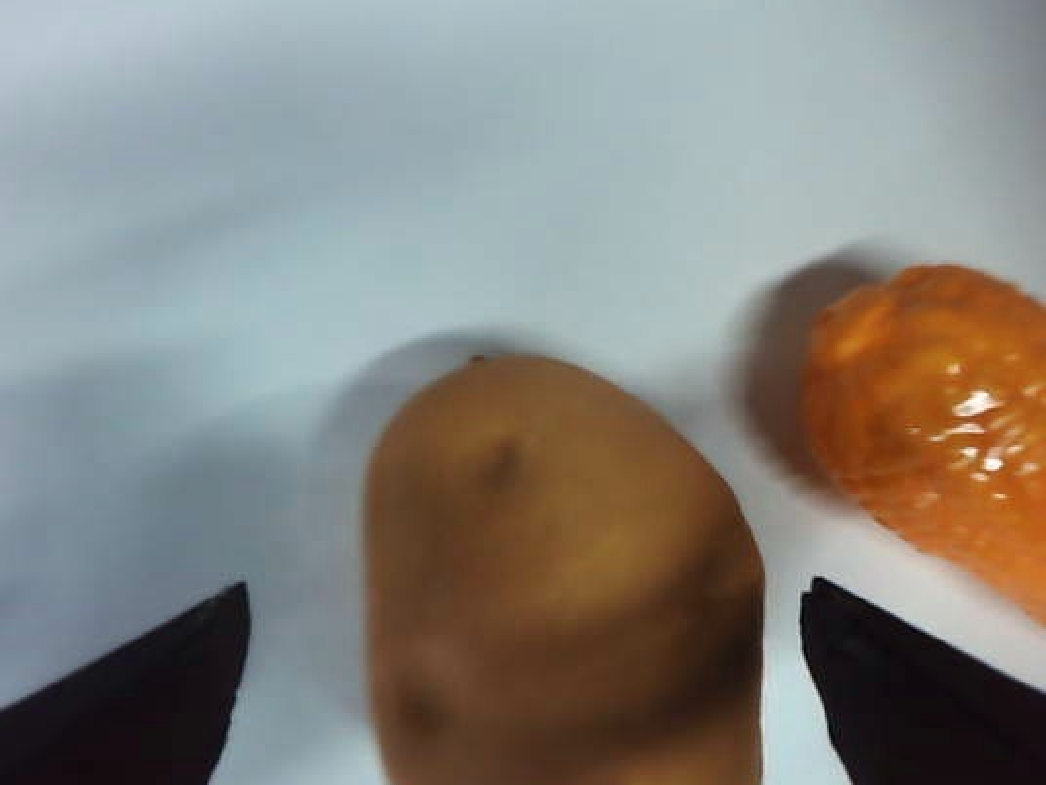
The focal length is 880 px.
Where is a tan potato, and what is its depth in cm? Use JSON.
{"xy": [564, 567], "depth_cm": 12.5}
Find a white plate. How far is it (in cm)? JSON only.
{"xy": [217, 202], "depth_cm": 18.0}
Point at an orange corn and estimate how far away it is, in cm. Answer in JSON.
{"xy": [965, 413], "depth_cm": 15.1}
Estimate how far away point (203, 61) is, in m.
0.181
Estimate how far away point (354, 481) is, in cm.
18.2
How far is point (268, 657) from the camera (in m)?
0.178
